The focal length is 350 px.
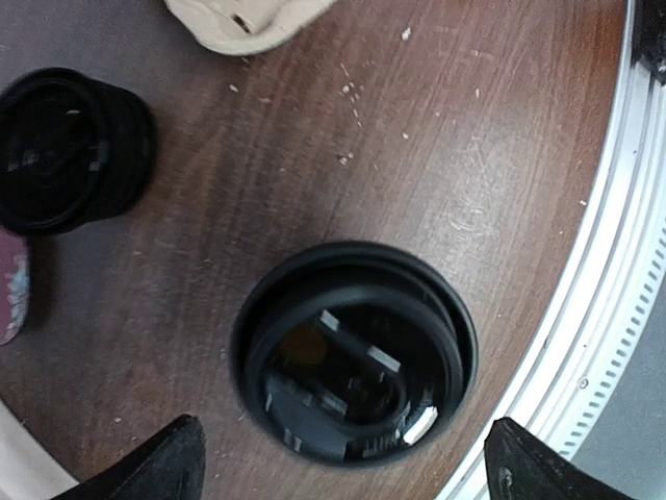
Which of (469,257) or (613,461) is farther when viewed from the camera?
(613,461)

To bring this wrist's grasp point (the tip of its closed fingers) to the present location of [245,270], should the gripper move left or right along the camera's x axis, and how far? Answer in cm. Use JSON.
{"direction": "left", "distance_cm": 6.6}

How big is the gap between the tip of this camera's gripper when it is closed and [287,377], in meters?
0.027

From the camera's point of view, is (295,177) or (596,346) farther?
(596,346)

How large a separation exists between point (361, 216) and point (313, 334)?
0.440ft

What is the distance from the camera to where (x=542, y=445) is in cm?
7.0

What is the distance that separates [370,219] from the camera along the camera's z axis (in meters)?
0.224

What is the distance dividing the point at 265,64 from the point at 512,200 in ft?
0.639

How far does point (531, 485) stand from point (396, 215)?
0.181 m

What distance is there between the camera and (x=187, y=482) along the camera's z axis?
0.080m

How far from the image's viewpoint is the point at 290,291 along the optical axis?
0.108 m

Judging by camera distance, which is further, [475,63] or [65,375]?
[65,375]

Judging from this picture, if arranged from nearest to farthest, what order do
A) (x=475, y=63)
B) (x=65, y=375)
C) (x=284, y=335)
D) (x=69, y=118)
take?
(x=284, y=335) → (x=69, y=118) → (x=475, y=63) → (x=65, y=375)

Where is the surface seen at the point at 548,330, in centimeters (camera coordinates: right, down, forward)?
(16.4, 5.6, 24.2)

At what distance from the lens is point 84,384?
233mm

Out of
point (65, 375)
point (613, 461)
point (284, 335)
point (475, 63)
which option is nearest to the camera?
point (284, 335)

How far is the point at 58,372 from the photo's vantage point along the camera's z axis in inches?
9.10

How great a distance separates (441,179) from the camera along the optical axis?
222 mm

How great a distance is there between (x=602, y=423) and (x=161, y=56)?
0.502m

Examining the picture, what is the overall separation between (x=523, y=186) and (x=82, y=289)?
0.342m

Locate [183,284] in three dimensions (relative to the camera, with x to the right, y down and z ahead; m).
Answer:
(-0.110, 0.017, 0.225)

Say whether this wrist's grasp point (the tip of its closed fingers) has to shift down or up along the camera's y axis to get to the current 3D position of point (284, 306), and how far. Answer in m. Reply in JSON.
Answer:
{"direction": "up", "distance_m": 0.039}

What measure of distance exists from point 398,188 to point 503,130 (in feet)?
0.294

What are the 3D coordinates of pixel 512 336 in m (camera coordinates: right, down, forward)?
(0.129, 0.058, 0.241)

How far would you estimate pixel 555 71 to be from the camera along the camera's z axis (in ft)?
0.700

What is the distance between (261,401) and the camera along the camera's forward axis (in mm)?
103

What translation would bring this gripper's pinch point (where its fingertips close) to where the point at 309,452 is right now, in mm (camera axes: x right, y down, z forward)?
(-12, 13, 14)
